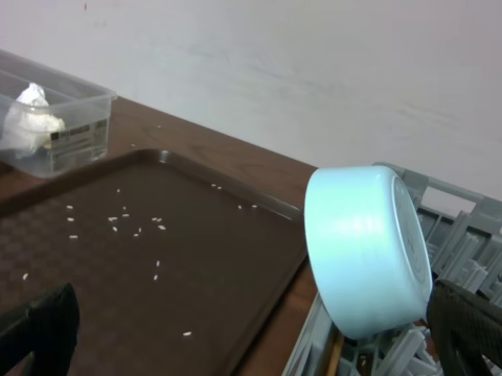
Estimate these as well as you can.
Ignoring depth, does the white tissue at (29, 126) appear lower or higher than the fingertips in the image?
In the image, the white tissue at (29, 126) appears higher than the fingertips.

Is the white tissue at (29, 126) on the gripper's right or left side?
Confirmed: left.

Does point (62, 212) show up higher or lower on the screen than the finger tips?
Point (62, 212) is higher in the photo.

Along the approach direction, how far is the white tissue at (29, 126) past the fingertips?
I'd say 11.9 inches.

